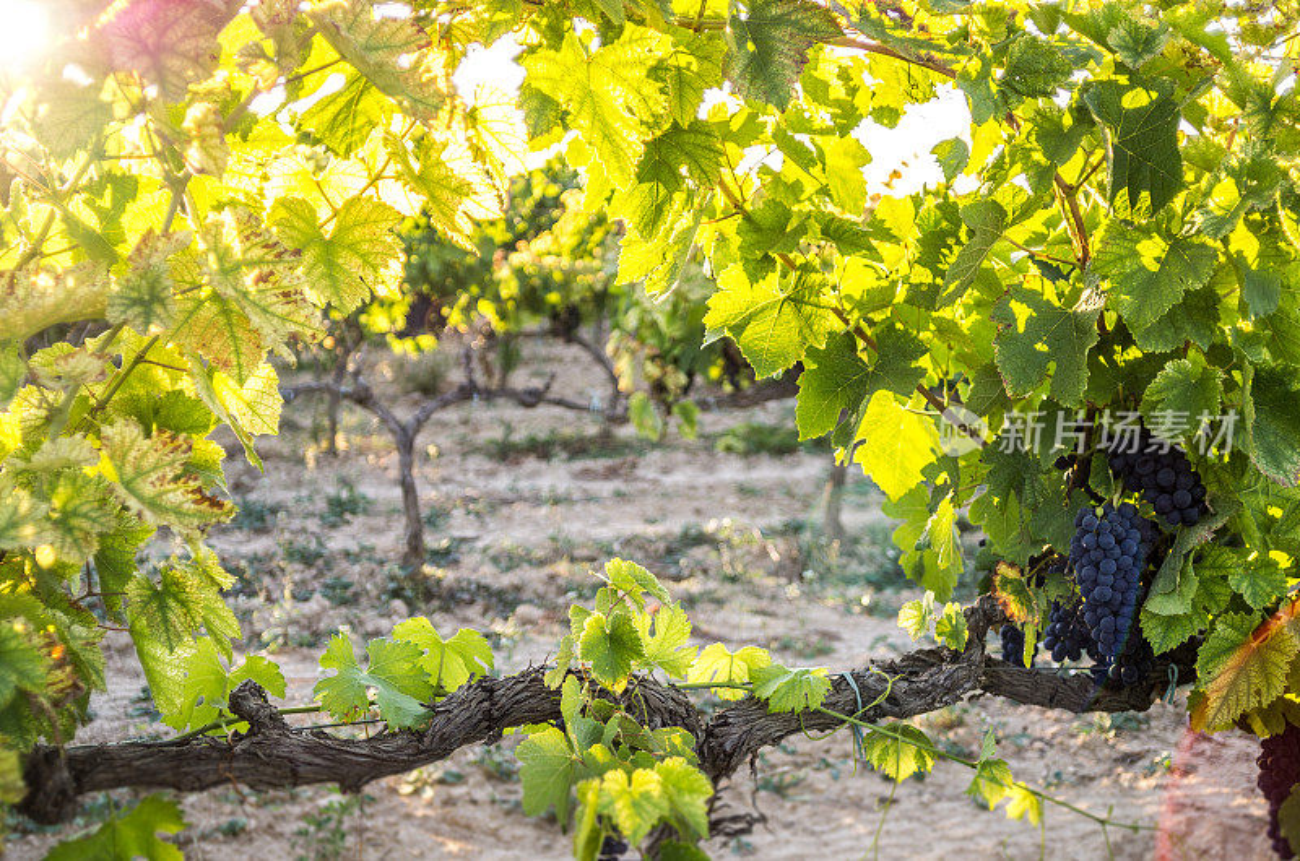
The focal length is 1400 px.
- the green grape leaf at pixel [603, 96] z-depth: 1168 mm
- the point at [82, 116] z-depth: 993 mm
- the point at [1183, 423] z-depth: 1334 mm
